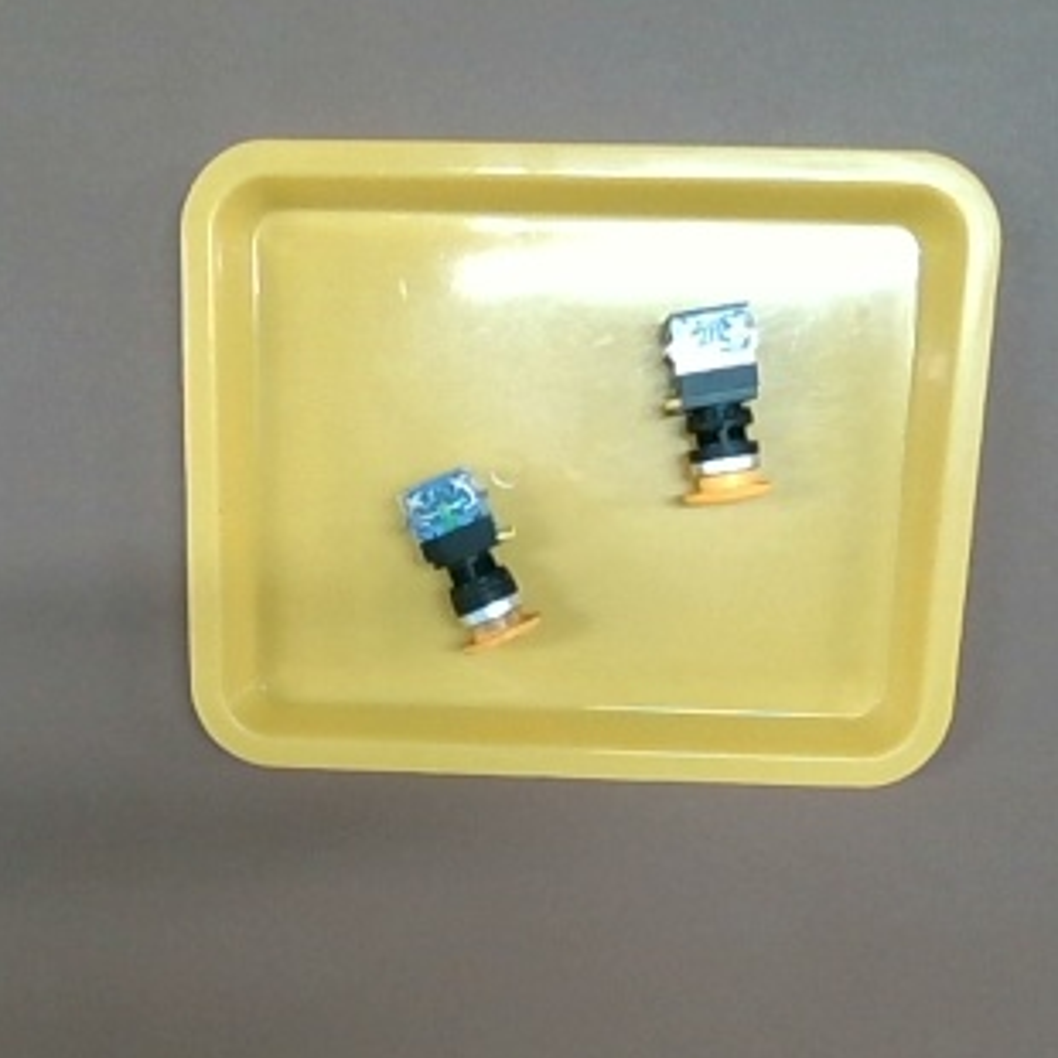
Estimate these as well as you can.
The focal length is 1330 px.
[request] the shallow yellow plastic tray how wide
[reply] 33.2 cm
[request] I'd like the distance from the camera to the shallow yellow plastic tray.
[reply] 57.1 cm
